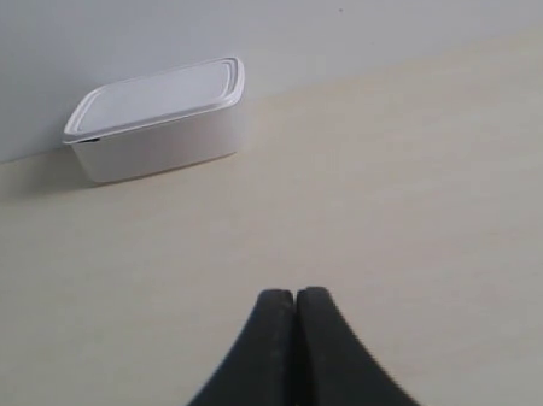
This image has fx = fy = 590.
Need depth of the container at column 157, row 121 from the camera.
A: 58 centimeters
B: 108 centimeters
A
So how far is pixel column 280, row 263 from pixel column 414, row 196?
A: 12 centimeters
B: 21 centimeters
A
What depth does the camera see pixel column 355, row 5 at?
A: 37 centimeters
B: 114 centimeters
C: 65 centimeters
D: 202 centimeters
C
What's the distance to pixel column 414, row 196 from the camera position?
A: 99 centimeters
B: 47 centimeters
B
